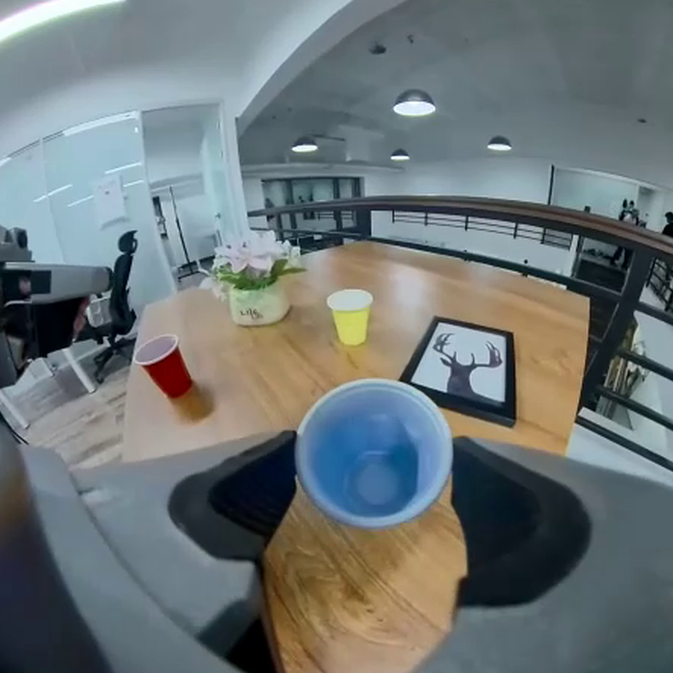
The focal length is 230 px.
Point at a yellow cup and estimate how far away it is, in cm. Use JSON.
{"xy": [349, 305], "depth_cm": 36.8}
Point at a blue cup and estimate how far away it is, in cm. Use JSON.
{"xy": [375, 443], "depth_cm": 10.9}
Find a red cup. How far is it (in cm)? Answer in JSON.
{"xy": [156, 363], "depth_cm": 24.1}
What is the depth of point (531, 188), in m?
4.040
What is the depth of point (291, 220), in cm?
576.7
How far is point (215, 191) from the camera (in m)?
2.709
